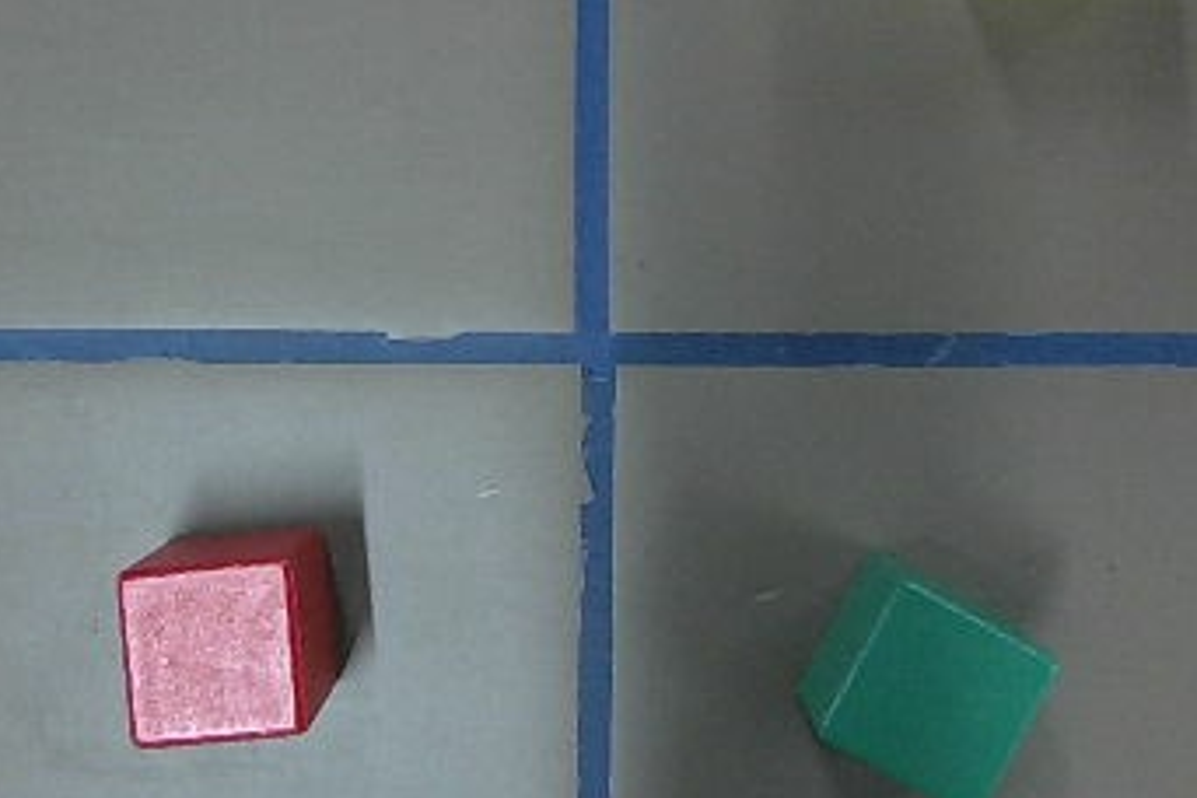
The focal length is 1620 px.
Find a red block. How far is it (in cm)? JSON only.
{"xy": [232, 631], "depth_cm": 43.8}
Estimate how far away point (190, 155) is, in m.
0.493
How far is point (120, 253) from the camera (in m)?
0.494
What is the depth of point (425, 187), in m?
0.491
